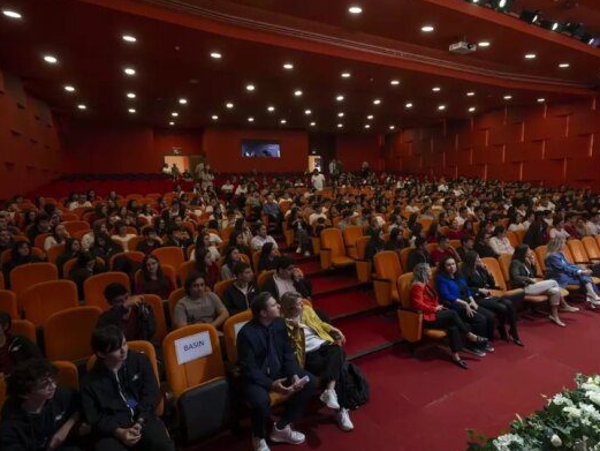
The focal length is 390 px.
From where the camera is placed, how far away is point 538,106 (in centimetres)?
1450

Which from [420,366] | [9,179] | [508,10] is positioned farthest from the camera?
[9,179]

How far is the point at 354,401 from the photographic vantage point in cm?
308

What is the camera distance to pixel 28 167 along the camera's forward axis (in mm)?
11108

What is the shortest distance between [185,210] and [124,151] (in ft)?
39.2

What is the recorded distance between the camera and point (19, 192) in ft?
32.8

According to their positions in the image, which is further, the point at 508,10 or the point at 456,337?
the point at 508,10

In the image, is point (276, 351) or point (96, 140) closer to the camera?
point (276, 351)

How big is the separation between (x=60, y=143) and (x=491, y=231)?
17317mm

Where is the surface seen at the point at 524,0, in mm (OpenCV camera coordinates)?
(4498, -4483, 7420)

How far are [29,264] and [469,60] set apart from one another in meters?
10.6

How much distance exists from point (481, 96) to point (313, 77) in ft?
21.7

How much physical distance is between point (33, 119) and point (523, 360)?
13.8 meters

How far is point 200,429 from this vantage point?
2625mm

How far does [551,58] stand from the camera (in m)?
9.00

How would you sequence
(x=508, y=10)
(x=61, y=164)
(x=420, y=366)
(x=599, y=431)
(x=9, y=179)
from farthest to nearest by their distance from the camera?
1. (x=61, y=164)
2. (x=9, y=179)
3. (x=508, y=10)
4. (x=420, y=366)
5. (x=599, y=431)

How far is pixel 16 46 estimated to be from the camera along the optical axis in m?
7.68

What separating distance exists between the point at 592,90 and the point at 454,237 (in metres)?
10.4

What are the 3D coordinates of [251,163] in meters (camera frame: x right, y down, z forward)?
(-2.49, -3.31, 21.02)

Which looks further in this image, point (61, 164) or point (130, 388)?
point (61, 164)

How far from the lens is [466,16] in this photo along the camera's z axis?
6.48 m

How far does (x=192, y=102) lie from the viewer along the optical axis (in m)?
13.7

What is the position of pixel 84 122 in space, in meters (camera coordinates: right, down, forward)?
(-9.30, -4.47, 17.81)
